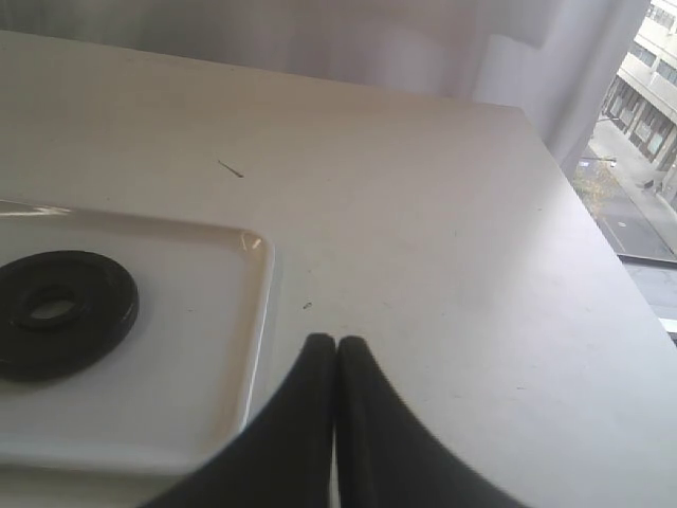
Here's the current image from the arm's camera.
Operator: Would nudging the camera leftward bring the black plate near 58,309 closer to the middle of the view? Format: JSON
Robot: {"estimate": "yes"}
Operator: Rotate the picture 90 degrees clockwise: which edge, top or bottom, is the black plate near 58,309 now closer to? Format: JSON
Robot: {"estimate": "top"}
